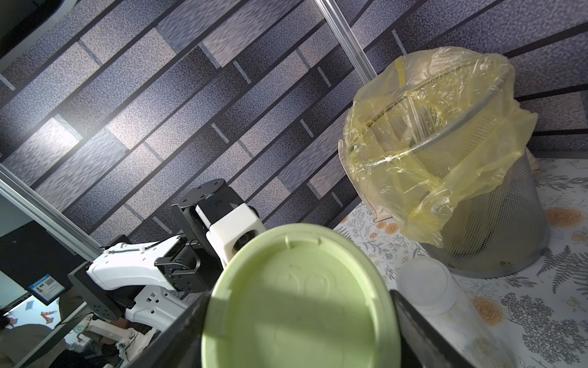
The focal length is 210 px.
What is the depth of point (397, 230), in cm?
54.9
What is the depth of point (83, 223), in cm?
61.0
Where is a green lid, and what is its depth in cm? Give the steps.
Position in the image: (301, 308)
Edges: (212, 295), (389, 295)
Apparent span = 389 − 212 = 177 px
True span ≈ 7.1 cm
Distance = focal length × true span ÷ apparent span = 210 × 7.1 ÷ 177 = 8.4 cm
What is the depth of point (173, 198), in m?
0.655
